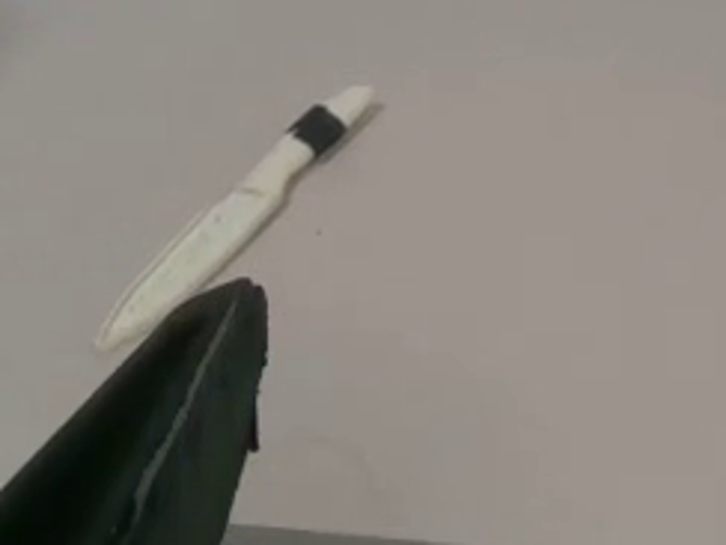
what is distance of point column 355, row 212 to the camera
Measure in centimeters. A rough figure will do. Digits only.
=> 50
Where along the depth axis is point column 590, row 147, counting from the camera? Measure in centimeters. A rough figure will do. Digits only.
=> 51
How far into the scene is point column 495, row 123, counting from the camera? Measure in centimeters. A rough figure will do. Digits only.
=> 54
